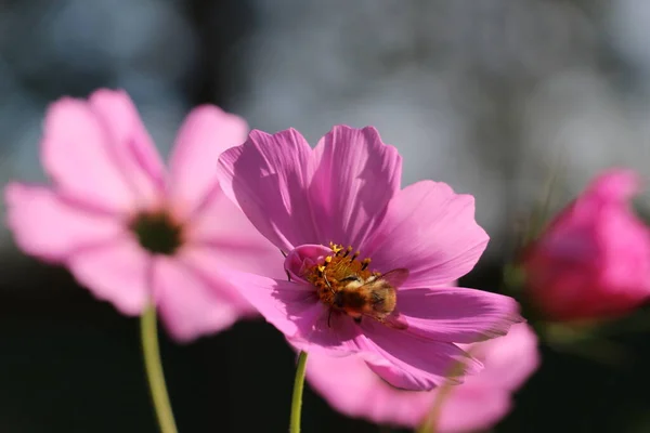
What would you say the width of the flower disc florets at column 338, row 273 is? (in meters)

0.014 meters.

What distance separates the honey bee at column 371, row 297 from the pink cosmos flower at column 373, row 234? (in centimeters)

1.8 centimeters.

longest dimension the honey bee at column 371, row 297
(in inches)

0.5 inches.

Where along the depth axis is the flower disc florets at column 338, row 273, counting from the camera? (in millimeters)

256 millimeters.

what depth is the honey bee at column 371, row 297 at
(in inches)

9.0 inches.

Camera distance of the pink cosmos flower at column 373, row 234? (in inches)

9.5 inches.

